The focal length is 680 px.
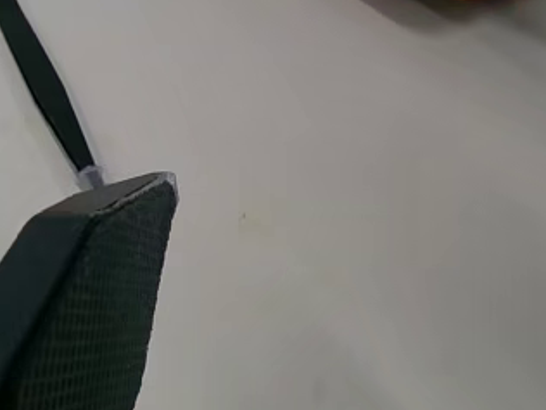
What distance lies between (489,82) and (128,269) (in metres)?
0.20

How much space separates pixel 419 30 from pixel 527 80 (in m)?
0.05

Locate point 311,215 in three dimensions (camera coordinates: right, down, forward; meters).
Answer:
(0.011, 0.003, 0.192)

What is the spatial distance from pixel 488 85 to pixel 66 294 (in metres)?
0.21

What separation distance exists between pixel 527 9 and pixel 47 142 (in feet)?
0.71

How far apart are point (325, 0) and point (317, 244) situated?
12.6 centimetres

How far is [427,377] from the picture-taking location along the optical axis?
0.538 ft

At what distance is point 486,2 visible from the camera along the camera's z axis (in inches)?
11.44

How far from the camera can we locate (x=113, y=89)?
0.701 feet

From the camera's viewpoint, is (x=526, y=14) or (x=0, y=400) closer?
(x=0, y=400)

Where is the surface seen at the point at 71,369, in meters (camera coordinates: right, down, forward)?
(-0.020, 0.016, 0.071)

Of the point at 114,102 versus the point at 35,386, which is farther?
the point at 114,102

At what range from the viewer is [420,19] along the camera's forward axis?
271 mm

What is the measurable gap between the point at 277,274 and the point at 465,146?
8.6cm

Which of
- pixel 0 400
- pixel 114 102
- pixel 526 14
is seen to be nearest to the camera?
pixel 0 400

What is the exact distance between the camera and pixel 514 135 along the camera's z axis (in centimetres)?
23.0

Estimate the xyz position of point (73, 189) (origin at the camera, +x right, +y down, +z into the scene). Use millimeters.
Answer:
(-53, -5, 186)

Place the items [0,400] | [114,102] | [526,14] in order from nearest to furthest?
[0,400] < [114,102] < [526,14]

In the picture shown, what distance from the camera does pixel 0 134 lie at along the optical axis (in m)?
0.19

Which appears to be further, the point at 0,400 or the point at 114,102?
the point at 114,102

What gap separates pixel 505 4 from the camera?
293 millimetres

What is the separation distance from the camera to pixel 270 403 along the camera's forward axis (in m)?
0.15

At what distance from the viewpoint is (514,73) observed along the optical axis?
25.6 cm
